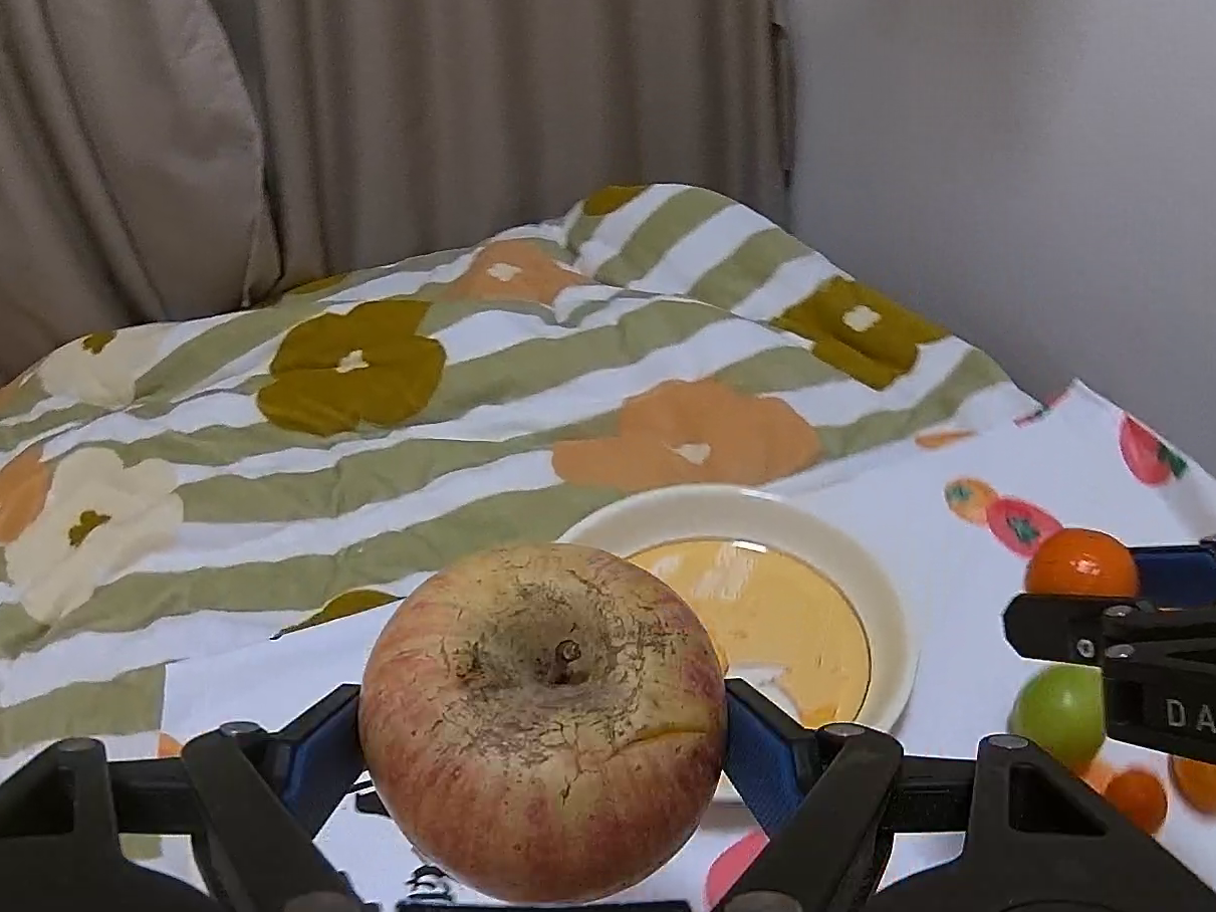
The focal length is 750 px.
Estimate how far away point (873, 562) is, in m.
0.37
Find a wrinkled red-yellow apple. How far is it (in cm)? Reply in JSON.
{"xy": [543, 724], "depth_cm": 11.2}
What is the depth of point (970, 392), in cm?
75.5
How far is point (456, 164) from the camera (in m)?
1.23
